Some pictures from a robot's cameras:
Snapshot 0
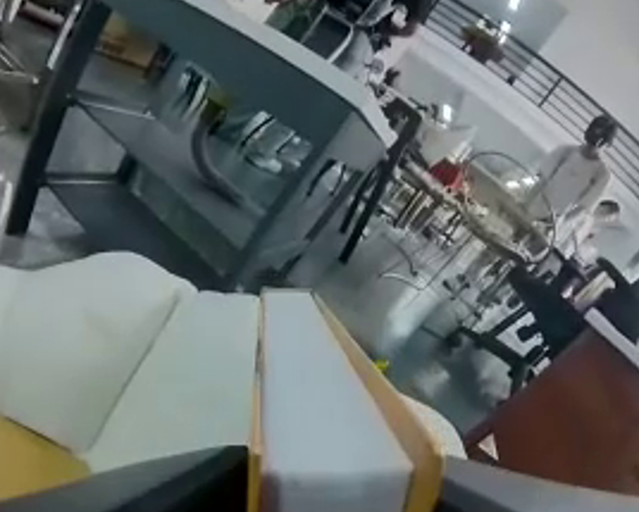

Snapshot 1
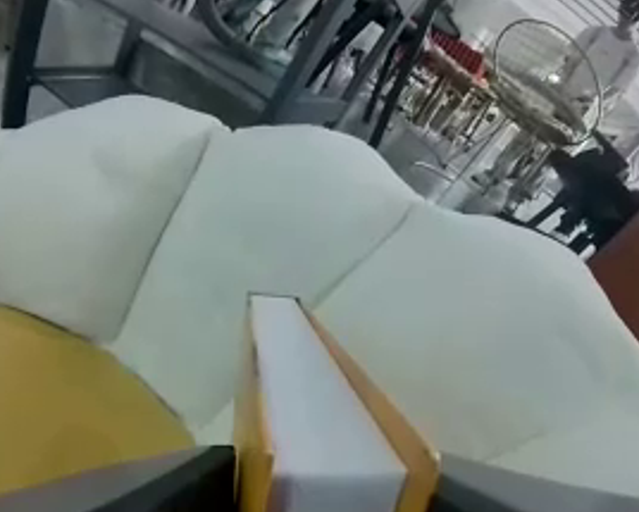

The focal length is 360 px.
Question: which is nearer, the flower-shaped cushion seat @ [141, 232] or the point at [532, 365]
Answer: point at [532, 365]

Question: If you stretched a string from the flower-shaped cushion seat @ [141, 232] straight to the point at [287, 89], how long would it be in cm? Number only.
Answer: 27.9

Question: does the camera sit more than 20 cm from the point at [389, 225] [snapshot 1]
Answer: Yes

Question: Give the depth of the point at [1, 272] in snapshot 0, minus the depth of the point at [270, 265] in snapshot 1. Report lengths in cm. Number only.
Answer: 6.6

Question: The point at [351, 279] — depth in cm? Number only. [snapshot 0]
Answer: 137.2

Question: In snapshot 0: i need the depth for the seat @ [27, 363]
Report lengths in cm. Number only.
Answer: 34.3

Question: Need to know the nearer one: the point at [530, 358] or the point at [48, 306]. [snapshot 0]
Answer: point at [48, 306]

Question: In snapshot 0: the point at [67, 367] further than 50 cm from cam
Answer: No

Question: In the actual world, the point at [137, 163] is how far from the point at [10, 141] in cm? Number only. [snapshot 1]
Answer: 13.5

